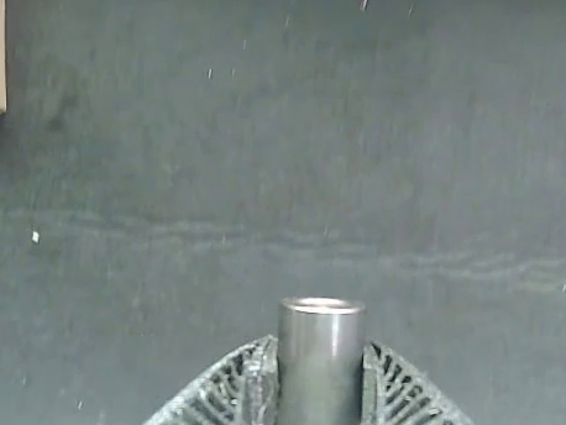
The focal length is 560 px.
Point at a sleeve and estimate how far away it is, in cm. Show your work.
Position in the image: (321, 389)
Endpoints: (279, 388), (362, 391)
Span in pixels = √((362 − 279)² + (391 − 388)²) = 83 px
Physical span ≈ 1.9 cm
Depth = focal length × physical span ÷ span in pixels = 560 × 1.9 ÷ 83 = 12.8 cm
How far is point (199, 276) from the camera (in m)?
0.27
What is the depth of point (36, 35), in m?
0.27
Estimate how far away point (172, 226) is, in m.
0.27
